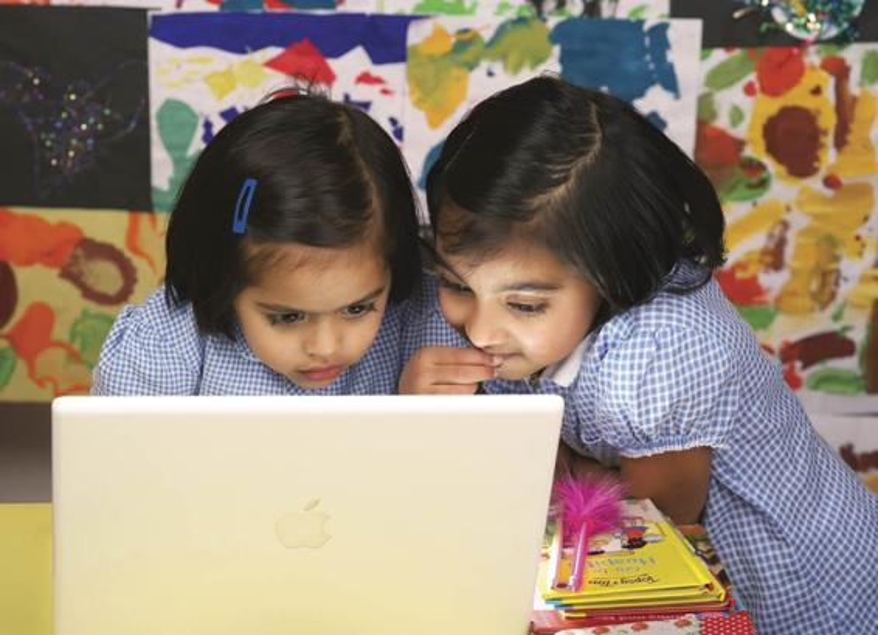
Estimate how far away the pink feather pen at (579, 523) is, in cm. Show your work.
Edges: (564, 475), (579, 588)
Actual size across the line of sight ≈ 11.1 cm
Size in the image = sqrt((579 - 564)^2 + (588 - 475)^2) = 114 px
Focal length ≈ 1070 px
Distance = focal length * actual size / size in the image = 1070 * 11.1 / 114 = 104.2 cm
